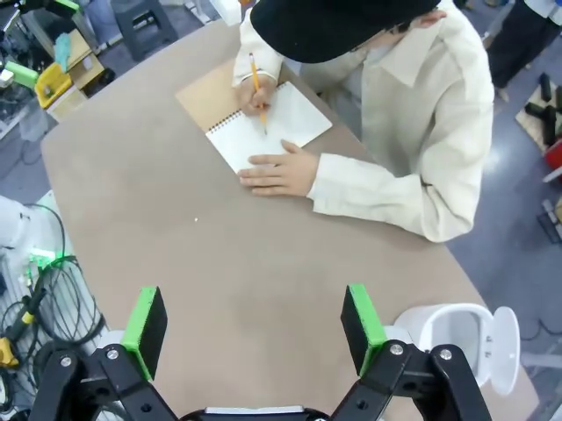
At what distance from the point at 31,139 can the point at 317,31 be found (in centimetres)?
222.4

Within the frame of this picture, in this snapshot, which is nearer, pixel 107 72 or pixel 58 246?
pixel 58 246

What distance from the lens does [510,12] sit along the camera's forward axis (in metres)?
1.01

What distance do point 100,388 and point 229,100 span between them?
2.056 feet

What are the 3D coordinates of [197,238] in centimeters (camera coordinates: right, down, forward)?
(-15.1, 3.5, 55.7)

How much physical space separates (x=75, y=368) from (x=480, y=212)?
1779 millimetres

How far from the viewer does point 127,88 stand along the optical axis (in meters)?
0.66

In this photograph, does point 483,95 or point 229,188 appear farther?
point 229,188

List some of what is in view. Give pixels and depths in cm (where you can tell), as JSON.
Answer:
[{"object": "white bin", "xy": [456, 338]}, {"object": "spiral notebook", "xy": [283, 128], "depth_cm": 60.6}]

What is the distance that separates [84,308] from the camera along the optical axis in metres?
0.66

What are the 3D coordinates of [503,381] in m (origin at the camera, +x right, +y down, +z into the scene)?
(0.269, 0.197, 0.283)

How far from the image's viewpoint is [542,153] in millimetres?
1538

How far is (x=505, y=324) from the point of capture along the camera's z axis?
12.28 inches

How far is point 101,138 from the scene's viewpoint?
0.62m

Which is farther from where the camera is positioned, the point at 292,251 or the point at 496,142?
the point at 496,142

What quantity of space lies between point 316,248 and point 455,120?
314 millimetres

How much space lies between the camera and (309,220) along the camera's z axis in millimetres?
558

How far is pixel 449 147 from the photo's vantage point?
0.46 metres
